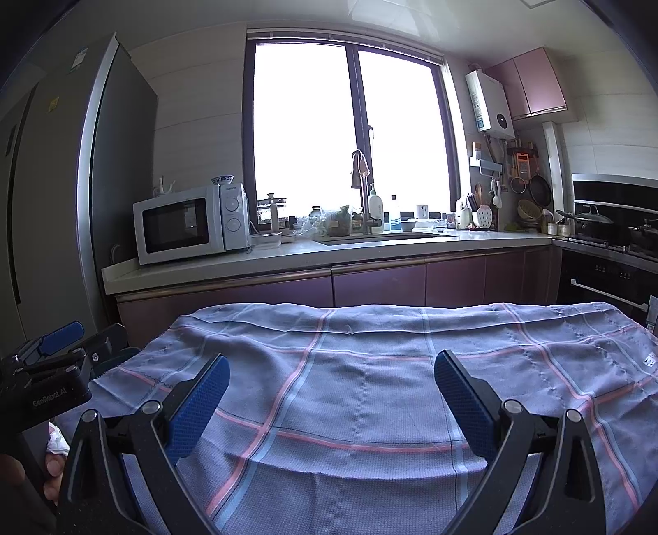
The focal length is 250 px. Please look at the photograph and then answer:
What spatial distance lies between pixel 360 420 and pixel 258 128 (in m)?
1.519

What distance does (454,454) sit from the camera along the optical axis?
0.496ft

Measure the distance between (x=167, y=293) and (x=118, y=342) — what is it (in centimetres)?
61.0

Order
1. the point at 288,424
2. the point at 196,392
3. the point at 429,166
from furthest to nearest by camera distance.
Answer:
the point at 429,166, the point at 288,424, the point at 196,392

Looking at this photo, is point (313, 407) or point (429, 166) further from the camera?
point (429, 166)

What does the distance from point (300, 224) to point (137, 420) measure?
4.226ft

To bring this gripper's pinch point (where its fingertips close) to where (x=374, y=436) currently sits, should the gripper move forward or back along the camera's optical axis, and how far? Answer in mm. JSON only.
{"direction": "forward", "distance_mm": 60}

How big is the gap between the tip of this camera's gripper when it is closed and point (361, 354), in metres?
0.210

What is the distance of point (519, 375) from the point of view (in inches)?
8.83

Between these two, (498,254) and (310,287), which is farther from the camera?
(498,254)

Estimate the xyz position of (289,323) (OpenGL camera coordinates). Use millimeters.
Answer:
(-70, -66, -425)

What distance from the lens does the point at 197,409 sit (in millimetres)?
78

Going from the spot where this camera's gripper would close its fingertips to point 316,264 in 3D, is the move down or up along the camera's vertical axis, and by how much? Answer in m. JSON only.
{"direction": "up", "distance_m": 0.099}

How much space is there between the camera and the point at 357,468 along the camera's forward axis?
6.15 inches

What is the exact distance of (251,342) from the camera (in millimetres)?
350

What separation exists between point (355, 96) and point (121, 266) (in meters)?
1.586

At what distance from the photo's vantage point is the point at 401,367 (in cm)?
28.9

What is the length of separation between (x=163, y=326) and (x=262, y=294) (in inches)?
13.59

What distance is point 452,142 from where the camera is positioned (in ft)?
4.970

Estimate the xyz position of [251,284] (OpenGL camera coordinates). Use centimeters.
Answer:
(-22.7, 0.2, -70.3)

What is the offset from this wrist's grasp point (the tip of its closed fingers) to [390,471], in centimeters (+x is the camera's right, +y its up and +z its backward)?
(4.5, -10.5, -2.0)

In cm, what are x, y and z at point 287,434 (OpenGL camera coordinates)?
(-3.9, -13.4, -19.6)

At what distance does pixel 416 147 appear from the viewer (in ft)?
4.894

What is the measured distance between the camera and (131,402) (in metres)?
0.211

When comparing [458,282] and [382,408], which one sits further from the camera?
[458,282]

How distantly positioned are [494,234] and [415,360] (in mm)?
1238

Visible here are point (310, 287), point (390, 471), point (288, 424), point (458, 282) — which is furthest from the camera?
point (458, 282)
